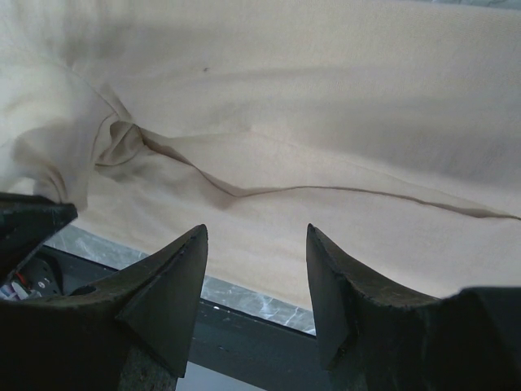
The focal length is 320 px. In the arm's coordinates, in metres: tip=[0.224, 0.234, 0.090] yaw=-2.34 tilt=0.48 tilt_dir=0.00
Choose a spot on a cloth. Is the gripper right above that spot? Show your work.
Cloth: at (256, 120)
Spot straight below the gripper: (299, 165)
Gap right in the image ≈ -0.029 m
Gap up in the image ≈ 0.028 m
Image right, in the arm's axes = (cos(yaw), sin(yaw)) = (cos(-2.34), sin(-2.34)) = (-0.696, -0.718)
Image up, in the arm's axes = (-sin(yaw), cos(yaw)) = (0.718, -0.696)
Move = gap right × image right + gap up × image up = -0.029 × (-0.696, -0.718) + 0.028 × (0.718, -0.696) = (0.040, 0.001) m
Goal = tip + move = (0.224, 0.234) + (0.040, 0.001) = (0.264, 0.235) m
Length of the move = √(0.040² + 0.001²) = 0.040 m
Lined up (within 0.02 m)? 0.040 ≥ 0.02, so no
